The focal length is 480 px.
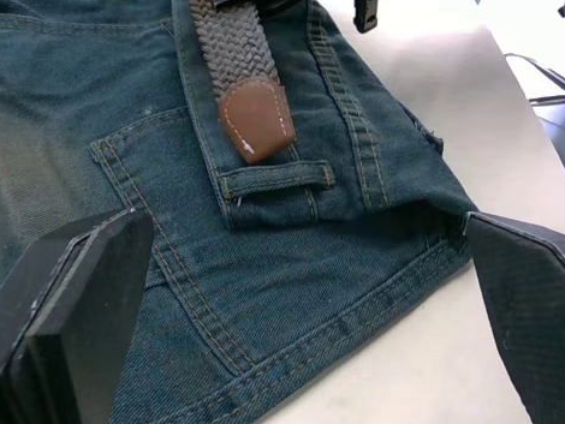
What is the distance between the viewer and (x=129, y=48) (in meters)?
0.293

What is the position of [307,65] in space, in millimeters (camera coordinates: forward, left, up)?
(294, -15, 91)

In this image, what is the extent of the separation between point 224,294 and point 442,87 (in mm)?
221

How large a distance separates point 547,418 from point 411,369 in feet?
0.483

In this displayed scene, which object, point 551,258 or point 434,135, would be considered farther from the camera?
point 434,135

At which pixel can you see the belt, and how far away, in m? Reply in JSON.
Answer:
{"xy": [227, 31], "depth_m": 0.260}

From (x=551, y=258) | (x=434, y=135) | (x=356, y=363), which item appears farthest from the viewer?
(x=434, y=135)

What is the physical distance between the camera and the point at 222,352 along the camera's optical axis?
0.206 metres

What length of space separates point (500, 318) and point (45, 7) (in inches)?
12.61

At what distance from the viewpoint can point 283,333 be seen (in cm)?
21.2

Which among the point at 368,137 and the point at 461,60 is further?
the point at 461,60

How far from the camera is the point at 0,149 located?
0.789ft

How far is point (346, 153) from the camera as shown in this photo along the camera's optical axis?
0.824 ft

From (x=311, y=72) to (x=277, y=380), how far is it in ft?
0.596

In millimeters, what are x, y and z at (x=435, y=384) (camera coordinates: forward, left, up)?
(213, -69, -78)

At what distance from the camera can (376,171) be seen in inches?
9.65

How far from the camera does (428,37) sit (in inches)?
14.51

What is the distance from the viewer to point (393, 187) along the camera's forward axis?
24.1 centimetres
